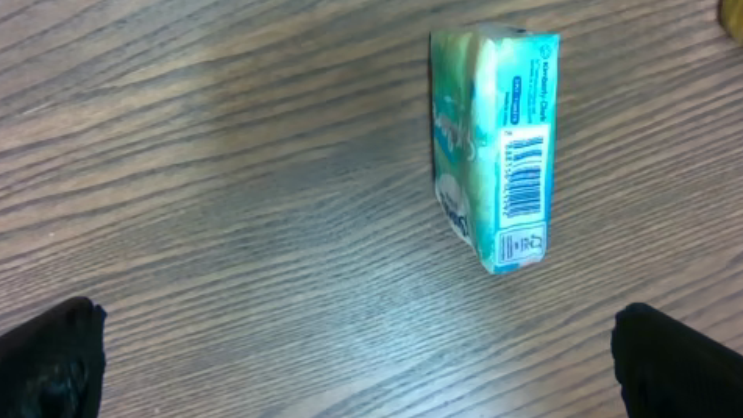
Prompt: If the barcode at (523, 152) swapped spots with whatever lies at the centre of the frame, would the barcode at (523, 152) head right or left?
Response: left

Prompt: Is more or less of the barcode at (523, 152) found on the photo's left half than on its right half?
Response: less

